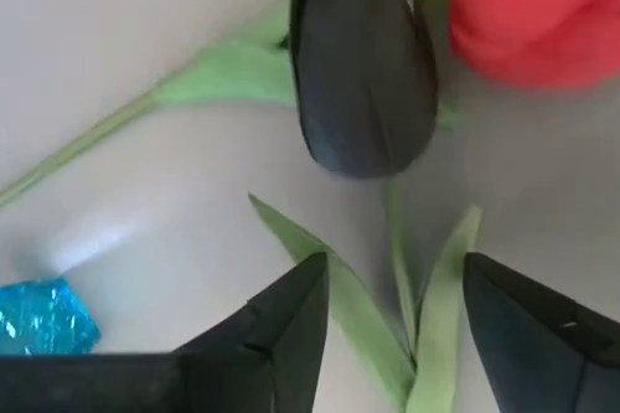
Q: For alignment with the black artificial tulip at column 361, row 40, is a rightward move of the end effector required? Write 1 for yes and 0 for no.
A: 0
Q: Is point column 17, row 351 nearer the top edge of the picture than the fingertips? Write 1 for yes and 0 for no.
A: 0
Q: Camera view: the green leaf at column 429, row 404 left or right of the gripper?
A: right
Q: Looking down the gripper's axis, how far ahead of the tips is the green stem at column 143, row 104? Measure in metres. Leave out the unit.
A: 0.053
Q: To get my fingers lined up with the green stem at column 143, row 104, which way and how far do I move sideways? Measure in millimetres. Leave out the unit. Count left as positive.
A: 89
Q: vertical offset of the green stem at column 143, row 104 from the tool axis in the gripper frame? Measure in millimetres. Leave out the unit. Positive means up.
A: 37
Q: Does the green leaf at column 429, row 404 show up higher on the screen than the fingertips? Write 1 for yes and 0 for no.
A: 0
